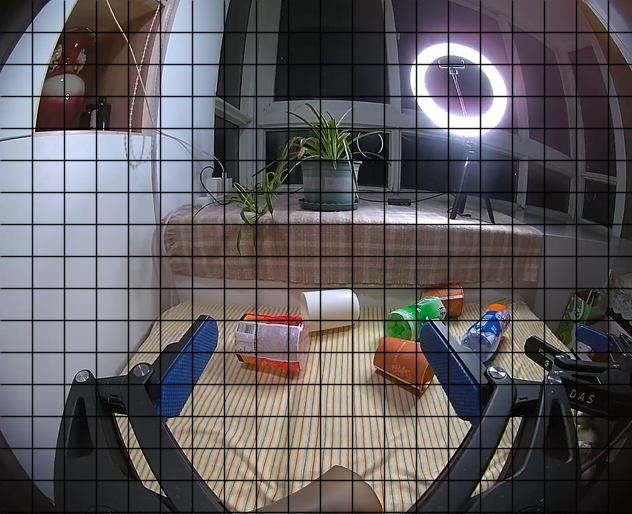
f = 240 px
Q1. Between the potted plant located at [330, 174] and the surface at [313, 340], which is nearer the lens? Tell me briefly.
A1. The surface at [313, 340], I think.

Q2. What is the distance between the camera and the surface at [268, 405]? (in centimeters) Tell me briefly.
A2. Somewhere near 28.0 cm.

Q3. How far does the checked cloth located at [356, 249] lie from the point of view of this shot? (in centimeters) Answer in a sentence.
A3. That's 48.6 cm.

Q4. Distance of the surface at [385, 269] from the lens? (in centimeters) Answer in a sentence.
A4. The depth is 49.5 cm.

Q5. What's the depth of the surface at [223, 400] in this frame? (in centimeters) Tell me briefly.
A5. Around 27.8 cm.

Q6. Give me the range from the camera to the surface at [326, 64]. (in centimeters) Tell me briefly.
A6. About 102.0 cm from the camera.

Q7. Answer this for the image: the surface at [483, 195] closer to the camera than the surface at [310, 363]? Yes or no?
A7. No

